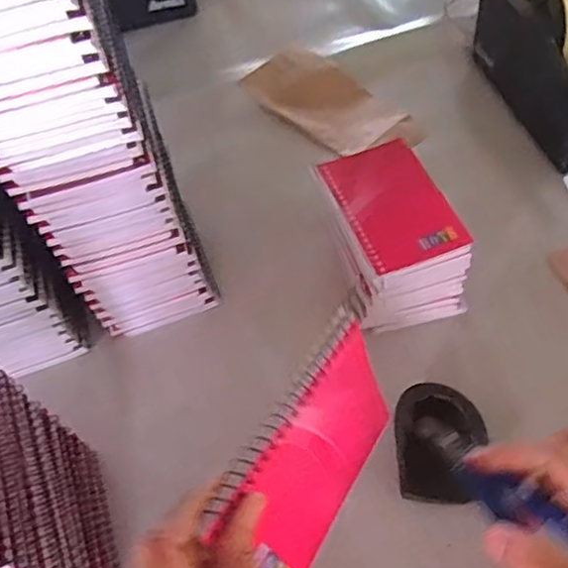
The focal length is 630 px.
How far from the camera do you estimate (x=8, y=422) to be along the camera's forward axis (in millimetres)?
362

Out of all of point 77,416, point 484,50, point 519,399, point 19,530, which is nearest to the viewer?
point 19,530

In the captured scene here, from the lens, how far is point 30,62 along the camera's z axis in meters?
0.387

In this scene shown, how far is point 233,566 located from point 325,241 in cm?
34.5

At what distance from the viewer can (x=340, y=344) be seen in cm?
30.7

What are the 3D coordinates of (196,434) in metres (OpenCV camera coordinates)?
(-0.066, 0.117, 0.480)

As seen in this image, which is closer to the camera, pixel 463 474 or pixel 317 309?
pixel 463 474

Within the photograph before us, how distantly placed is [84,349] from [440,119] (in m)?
0.403

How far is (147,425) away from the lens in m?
0.488

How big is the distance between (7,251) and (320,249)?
235 millimetres

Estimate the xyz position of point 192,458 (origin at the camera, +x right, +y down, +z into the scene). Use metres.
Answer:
(-0.067, 0.132, 0.466)

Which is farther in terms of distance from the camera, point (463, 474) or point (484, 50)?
point (484, 50)

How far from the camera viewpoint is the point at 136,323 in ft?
1.754

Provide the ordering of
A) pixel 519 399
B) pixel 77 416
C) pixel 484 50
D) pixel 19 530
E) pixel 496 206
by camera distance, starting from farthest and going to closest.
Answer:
pixel 484 50, pixel 496 206, pixel 77 416, pixel 519 399, pixel 19 530

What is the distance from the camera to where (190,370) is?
51.9 centimetres

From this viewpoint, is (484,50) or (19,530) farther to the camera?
(484,50)

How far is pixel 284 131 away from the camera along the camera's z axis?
0.645 meters

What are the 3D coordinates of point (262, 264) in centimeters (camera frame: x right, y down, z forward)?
(-1.7, -1.4, 55.6)

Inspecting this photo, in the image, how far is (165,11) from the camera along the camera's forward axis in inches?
30.54

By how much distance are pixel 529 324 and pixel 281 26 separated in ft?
1.457

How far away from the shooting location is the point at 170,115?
66.7 cm

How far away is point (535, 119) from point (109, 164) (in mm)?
405

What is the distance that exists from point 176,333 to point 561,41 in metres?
0.427
